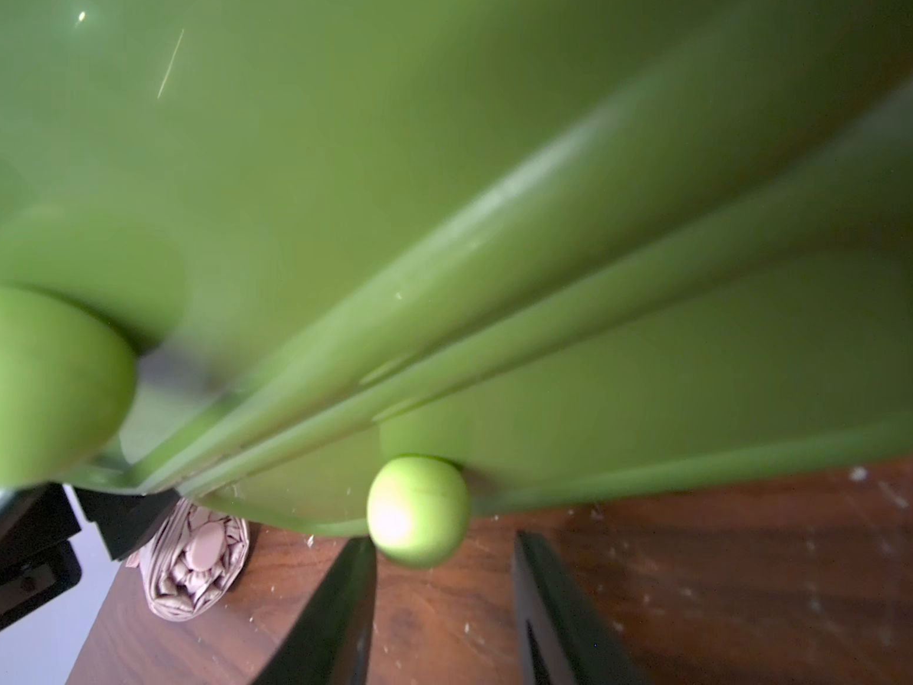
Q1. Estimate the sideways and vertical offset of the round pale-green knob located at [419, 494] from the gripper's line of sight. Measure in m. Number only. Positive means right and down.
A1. -0.001, -0.025

